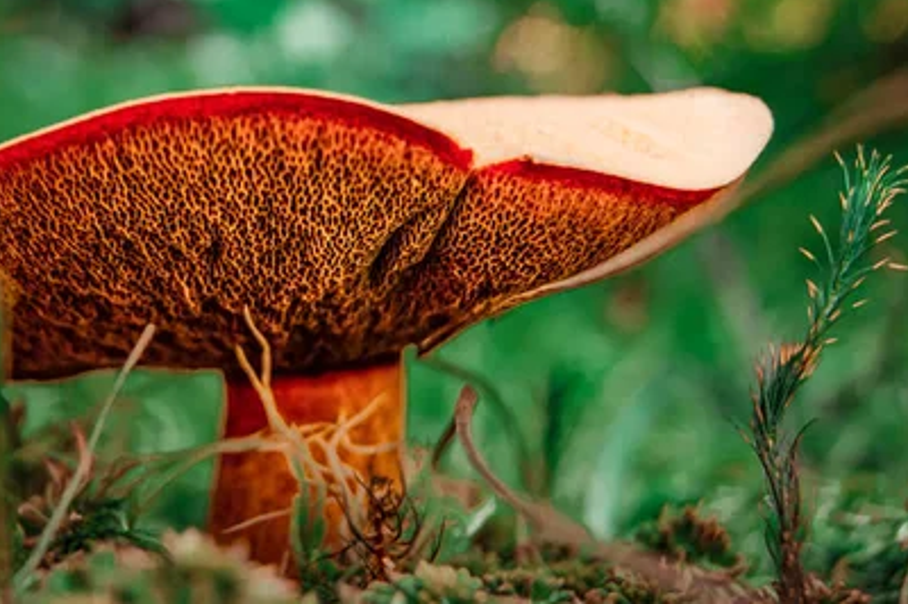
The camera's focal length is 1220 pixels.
**Question:** The thin twig near (82,466) length?
(a) 19 mm
(b) 37 mm
**Answer:** b

**Question:** Measure the straight-line distance from the thin twig near (82,466) to the mushroom near (293,246).
(a) 102 mm
(b) 62 mm
(c) 167 mm
(d) 38 mm
**Answer:** d

**Question:** How far is the mushroom from where the picture was taken?
(a) 163 mm
(b) 78 mm
(c) 235 mm
(d) 113 mm
**Answer:** a

